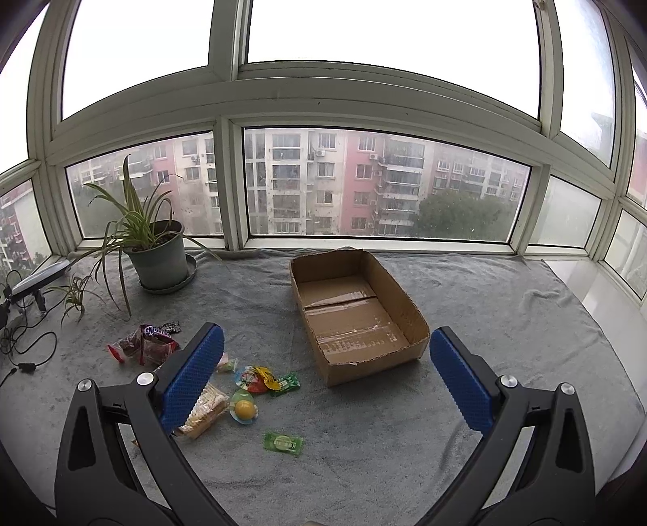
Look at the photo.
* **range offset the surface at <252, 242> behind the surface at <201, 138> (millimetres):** 133
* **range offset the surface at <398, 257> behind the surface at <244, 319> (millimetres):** 202
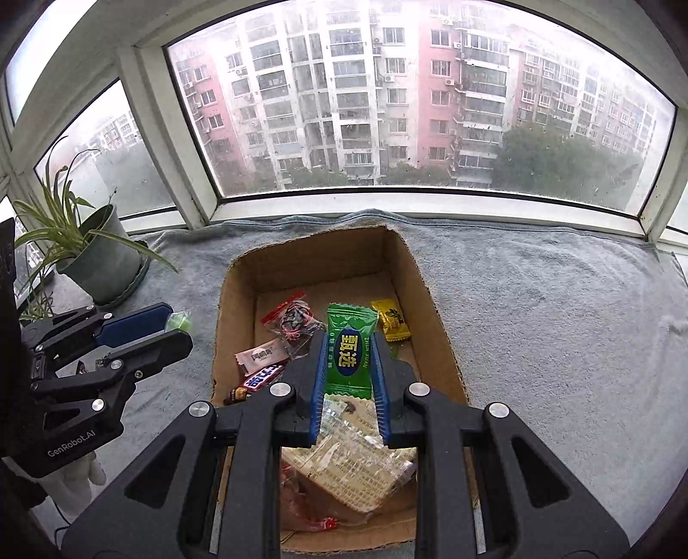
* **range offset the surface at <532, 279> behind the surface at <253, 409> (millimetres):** 197
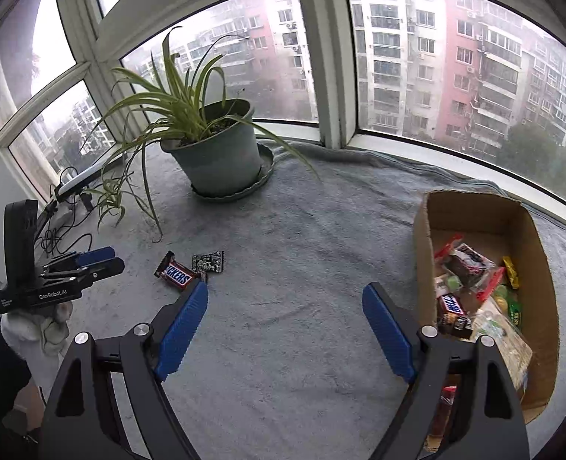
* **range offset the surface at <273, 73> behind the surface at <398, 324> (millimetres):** 279
